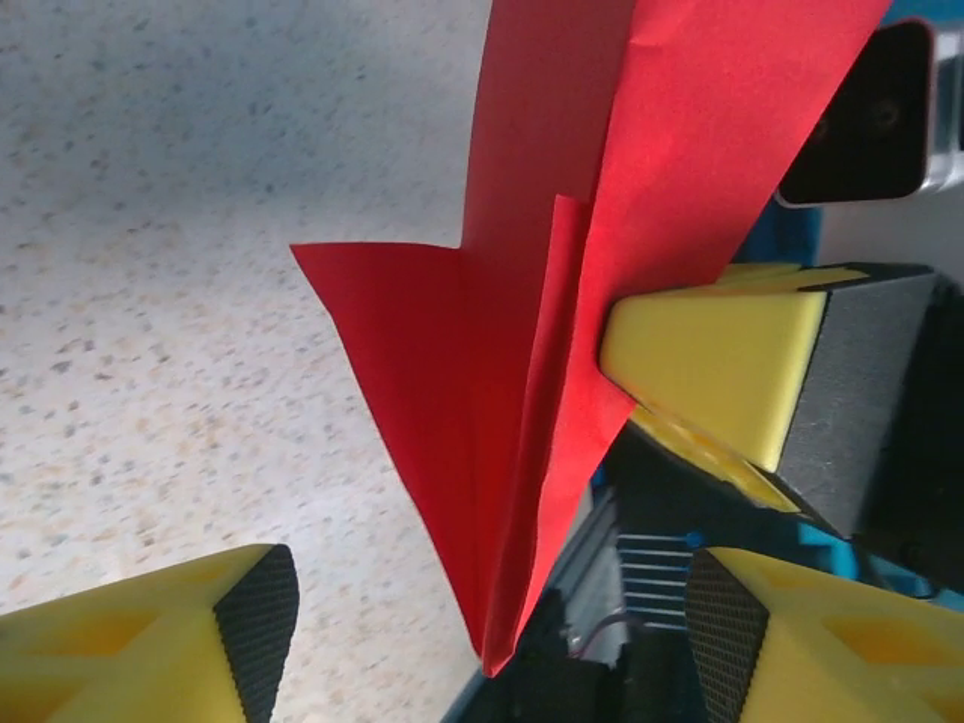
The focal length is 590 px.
[request] For the TCP to reach the creased red paper sheet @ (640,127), what translation is needed in the TCP frame?
(A) 2.8 centimeters to the right, 6.2 centimeters up and 5.2 centimeters forward
(B) 2.8 centimeters to the right, 6.2 centimeters down and 5.2 centimeters forward
(C) 2.8 centimeters to the left, 6.2 centimeters down and 5.2 centimeters forward
(D) 2.8 centimeters to the left, 6.2 centimeters up and 5.2 centimeters forward
[reply] A
